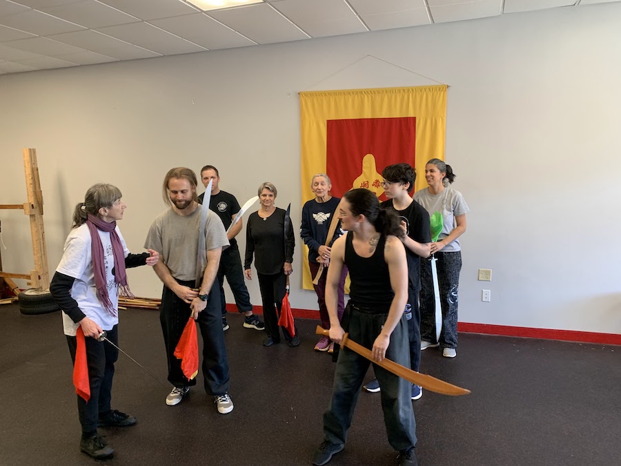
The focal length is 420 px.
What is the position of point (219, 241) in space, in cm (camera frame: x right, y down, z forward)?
(-55, 5, 252)

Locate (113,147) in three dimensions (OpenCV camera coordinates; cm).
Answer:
(-241, -105, 512)

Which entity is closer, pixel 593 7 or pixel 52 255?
pixel 593 7

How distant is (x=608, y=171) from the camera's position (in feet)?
11.6

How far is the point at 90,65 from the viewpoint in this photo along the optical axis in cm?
507

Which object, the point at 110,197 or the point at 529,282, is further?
the point at 529,282

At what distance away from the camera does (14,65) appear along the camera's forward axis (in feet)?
16.7

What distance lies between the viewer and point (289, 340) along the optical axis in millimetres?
3764

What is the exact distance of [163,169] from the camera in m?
4.94

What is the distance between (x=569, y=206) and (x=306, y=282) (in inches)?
101

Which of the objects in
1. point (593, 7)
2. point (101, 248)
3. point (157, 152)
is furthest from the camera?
point (157, 152)

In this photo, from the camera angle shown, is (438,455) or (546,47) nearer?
(438,455)

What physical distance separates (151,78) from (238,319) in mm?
2937

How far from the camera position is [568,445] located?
229 centimetres

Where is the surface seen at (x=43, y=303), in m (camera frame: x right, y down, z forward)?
(-3.10, 0.82, 4.87)

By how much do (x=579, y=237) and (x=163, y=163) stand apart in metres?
4.36

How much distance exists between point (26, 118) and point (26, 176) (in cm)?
97

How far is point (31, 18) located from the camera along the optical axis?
362 cm

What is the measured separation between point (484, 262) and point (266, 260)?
6.63 feet

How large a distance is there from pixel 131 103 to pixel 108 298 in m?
3.50

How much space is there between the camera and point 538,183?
3.71 metres

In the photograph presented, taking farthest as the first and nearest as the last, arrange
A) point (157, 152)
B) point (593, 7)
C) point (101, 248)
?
point (157, 152), point (593, 7), point (101, 248)

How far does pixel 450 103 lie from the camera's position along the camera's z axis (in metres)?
3.85
